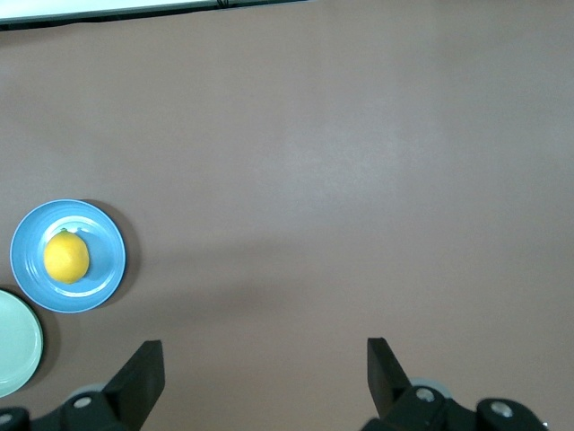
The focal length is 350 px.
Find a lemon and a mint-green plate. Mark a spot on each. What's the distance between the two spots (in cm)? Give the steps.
Lemon: at (66, 258), depth ≈ 55.7 cm
Mint-green plate: at (21, 329), depth ≈ 60.6 cm
Gap in the image plane ≈ 17.4 cm
Depth gap = 60.6 − 55.7 = 4.9 cm
Straight-line distance = √(gap in the image plane² + depth gap²) = √(17.4² + 4.9²) = 18.1 cm
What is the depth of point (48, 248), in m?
0.556
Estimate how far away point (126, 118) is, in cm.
60.8
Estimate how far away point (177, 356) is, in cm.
62.7
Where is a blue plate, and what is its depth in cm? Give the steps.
Location: (78, 217)
Opposite edges: (11, 256), (125, 256)
Apparent size = 125 − 11 = 114 px
Real size ≈ 19.3 cm
Distance = focal length × real size / apparent size = 350 × 19.3 / 114 = 59.3 cm
